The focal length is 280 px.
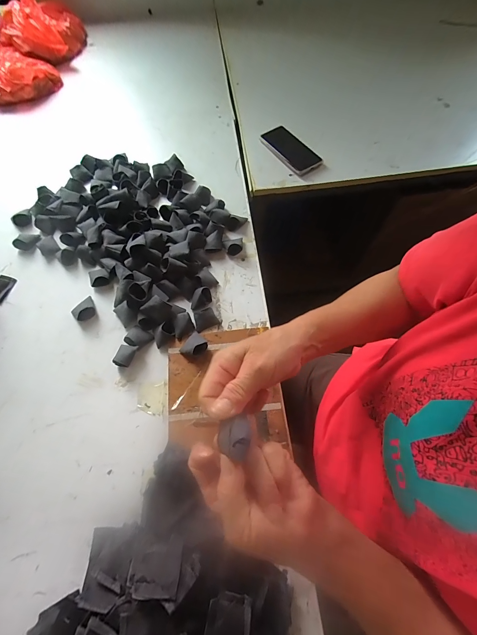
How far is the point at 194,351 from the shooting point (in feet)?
1.554

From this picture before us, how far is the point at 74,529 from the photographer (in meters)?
0.411

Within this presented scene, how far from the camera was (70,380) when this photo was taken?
1.603 feet

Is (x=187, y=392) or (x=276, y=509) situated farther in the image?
(x=187, y=392)

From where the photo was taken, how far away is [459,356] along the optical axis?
0.742ft

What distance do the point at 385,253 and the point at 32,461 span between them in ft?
3.567

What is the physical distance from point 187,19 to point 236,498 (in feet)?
4.620

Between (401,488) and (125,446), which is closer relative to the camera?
(401,488)

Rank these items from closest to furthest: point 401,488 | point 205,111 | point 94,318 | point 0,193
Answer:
1. point 401,488
2. point 94,318
3. point 0,193
4. point 205,111

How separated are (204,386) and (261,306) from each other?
302 millimetres

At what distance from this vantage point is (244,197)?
2.044 ft

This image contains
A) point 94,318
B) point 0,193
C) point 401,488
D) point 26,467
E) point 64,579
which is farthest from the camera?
point 0,193

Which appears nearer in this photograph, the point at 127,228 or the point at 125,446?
the point at 125,446

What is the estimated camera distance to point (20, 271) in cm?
57.3

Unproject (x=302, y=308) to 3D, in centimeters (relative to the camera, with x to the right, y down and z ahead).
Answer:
(29.6, -4.3, 127.8)

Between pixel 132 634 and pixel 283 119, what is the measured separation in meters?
1.290

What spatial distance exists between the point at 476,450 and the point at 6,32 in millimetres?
1363

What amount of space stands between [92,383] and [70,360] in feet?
0.209

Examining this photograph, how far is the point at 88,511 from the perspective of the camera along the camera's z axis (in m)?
0.419

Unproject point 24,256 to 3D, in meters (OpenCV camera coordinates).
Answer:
(-0.438, -0.127, 0.584)

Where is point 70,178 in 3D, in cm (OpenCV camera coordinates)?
(-37.8, -31.6, 63.4)

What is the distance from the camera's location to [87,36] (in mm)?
875

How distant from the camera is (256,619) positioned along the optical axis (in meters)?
0.326
